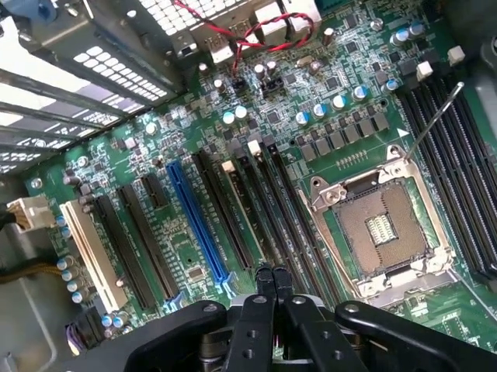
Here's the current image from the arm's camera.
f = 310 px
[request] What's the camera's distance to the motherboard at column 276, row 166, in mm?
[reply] 210 mm
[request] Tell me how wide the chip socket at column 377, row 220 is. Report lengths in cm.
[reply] 4.9 cm
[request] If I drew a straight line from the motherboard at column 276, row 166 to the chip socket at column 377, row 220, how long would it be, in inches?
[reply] 3.1 in
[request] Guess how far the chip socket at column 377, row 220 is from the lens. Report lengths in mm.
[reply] 211 mm
